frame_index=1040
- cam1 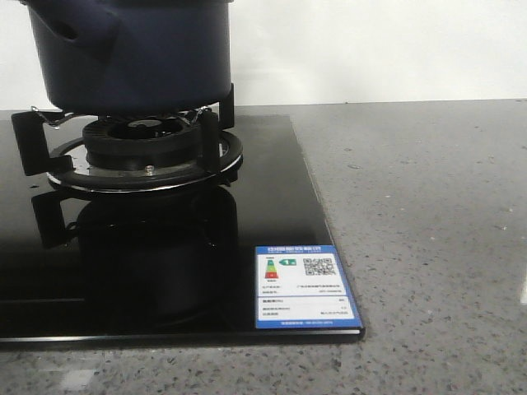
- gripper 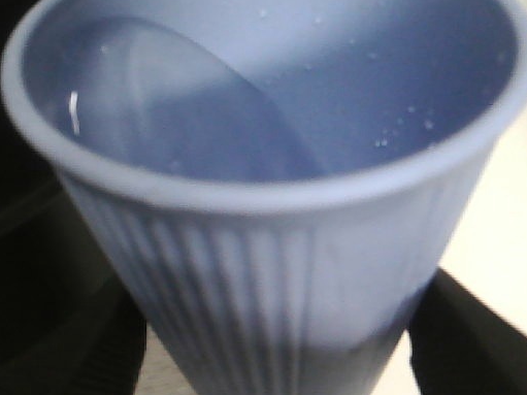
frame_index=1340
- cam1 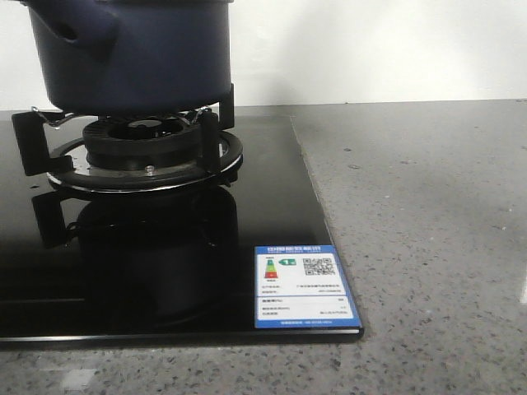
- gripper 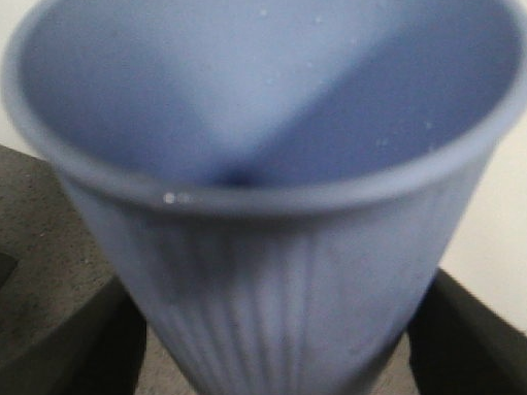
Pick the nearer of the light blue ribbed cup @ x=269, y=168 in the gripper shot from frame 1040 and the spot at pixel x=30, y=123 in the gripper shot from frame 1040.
That would be the spot at pixel x=30, y=123 in the gripper shot from frame 1040.
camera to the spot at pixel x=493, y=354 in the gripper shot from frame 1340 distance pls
Close to 7.8 centimeters.
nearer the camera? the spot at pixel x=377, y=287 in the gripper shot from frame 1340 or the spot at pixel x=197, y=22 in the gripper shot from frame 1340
The spot at pixel x=377, y=287 in the gripper shot from frame 1340 is the nearer one.
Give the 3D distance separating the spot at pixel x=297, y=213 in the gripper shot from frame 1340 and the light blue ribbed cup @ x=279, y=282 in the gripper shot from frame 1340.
Roughly 1.4 centimeters in a straight line.
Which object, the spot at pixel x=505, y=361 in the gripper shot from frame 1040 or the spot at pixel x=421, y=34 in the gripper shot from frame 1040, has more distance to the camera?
I think the spot at pixel x=421, y=34 in the gripper shot from frame 1040.
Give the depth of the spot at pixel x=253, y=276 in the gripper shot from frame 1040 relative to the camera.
6.8 centimeters, roughly.
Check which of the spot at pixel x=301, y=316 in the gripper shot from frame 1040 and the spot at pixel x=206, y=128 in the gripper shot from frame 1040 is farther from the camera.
I think the spot at pixel x=206, y=128 in the gripper shot from frame 1040.
